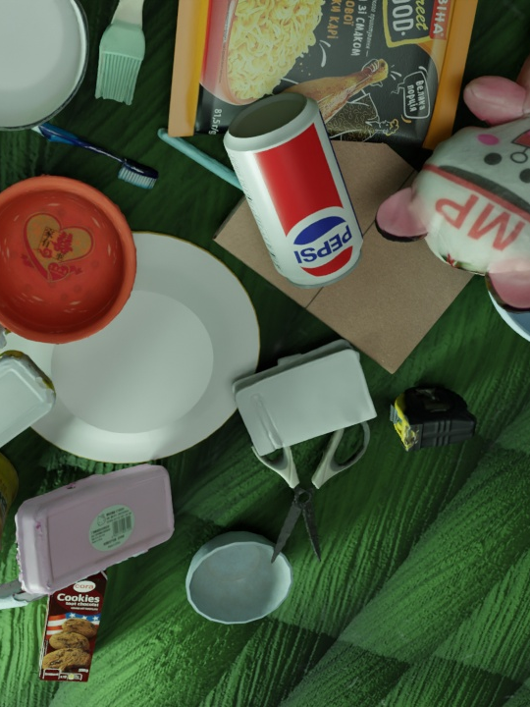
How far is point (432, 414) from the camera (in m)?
0.79
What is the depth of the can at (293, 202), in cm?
66.4
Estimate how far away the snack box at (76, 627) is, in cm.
91.7
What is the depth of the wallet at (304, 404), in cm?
80.3
